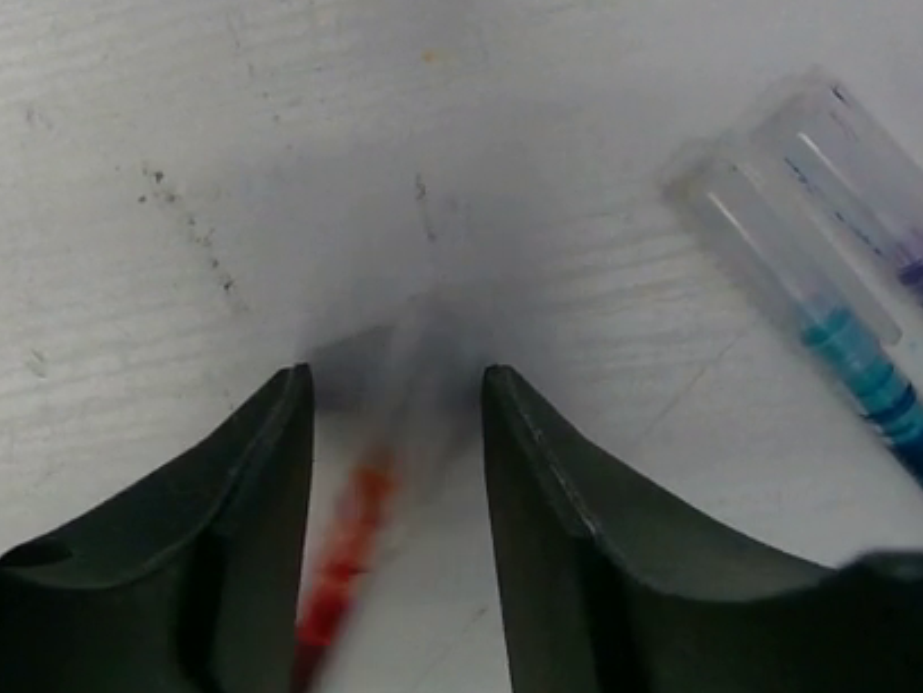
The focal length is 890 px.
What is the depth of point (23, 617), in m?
0.04
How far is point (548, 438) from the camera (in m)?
0.11
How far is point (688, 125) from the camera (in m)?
0.14
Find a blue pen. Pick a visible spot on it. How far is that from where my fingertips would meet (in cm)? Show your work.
Where the fingertips would meet: pixel (394, 350), depth ~ 14.9 cm
Blue pen: pixel (804, 286), depth ~ 14.4 cm
Forward = object depth - fingertip depth = 14.4 - 14.9 = -0.5 cm
Right of the fingertips ~ 6.7 cm
Down from the fingertips ~ -1.1 cm
Straight-line distance = sqrt(forward**2 + right**2 + down**2) = sqrt((-0.5)**2 + 6.7**2 + (-1.1)**2) = 6.8 cm
